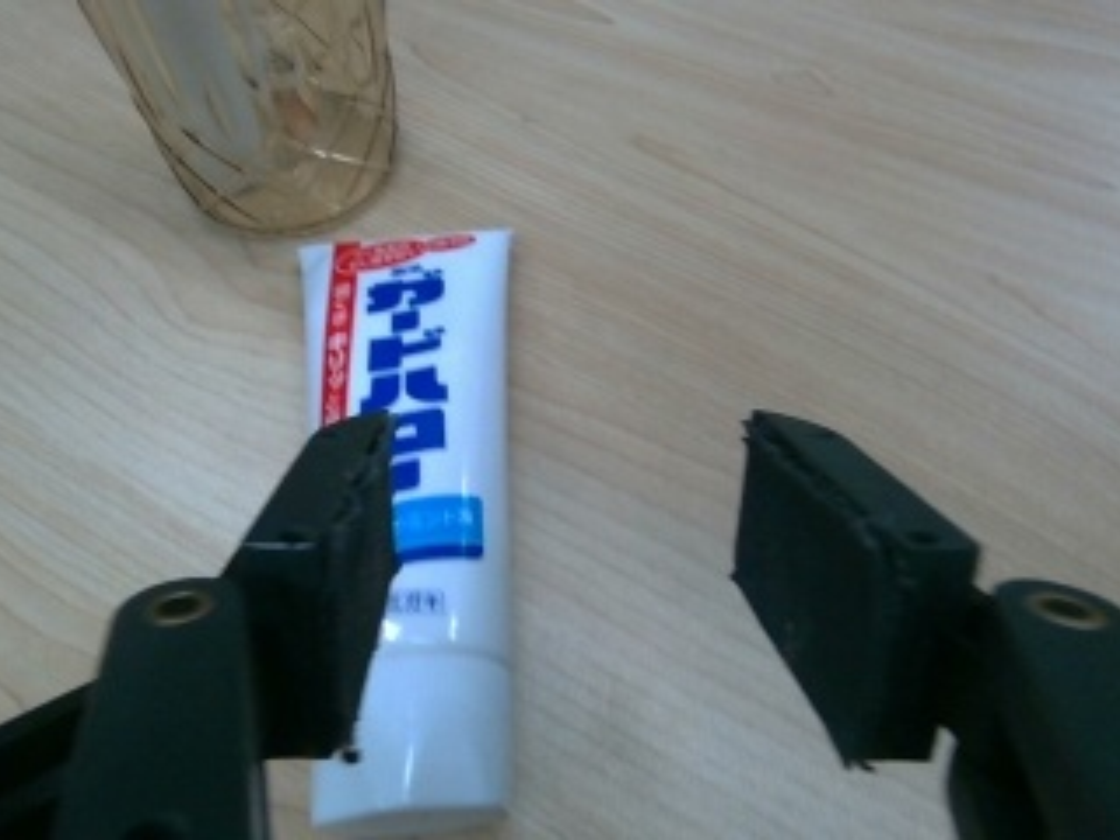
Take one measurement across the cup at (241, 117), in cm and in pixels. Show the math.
True span: about 6.7 cm
Edges: (145, 117), (393, 117)
Span in pixels = 393 - 145 = 248 px
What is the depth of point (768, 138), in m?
0.25
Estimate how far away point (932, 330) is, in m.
0.21
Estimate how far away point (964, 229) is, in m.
0.23
